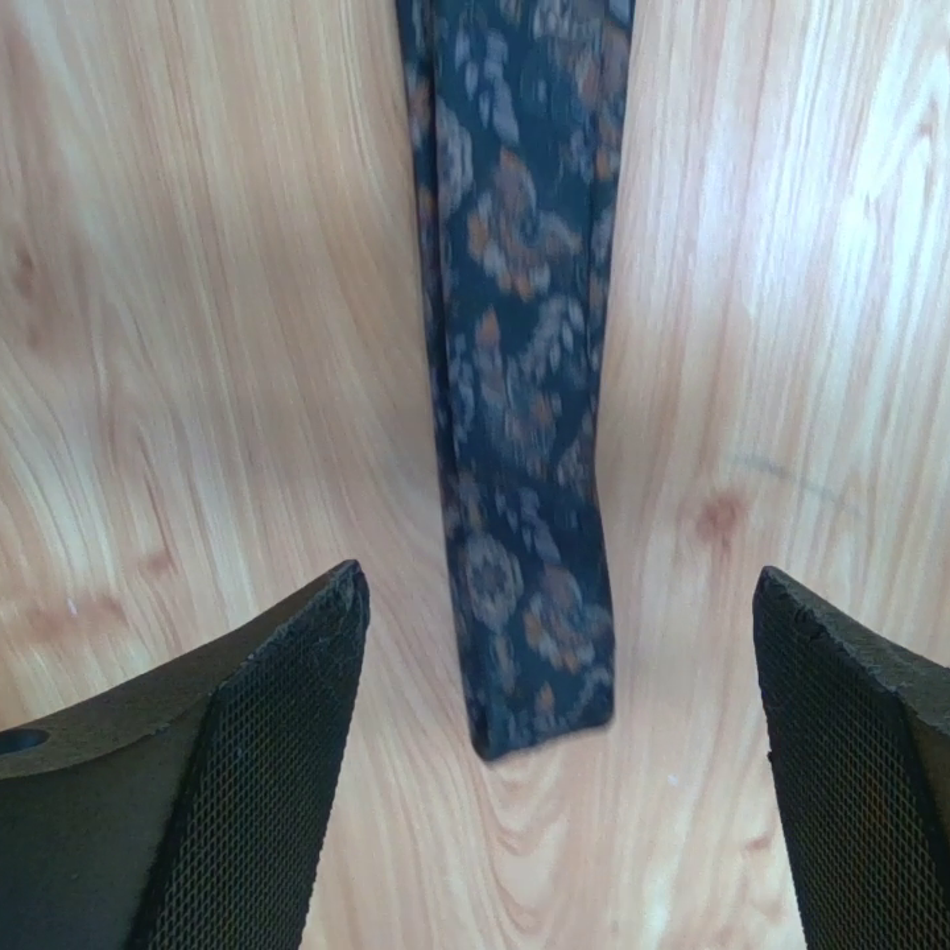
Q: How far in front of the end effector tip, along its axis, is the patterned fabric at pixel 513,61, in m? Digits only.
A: 0.080
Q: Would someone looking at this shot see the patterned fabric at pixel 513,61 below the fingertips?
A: no
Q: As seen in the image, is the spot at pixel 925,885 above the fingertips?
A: no
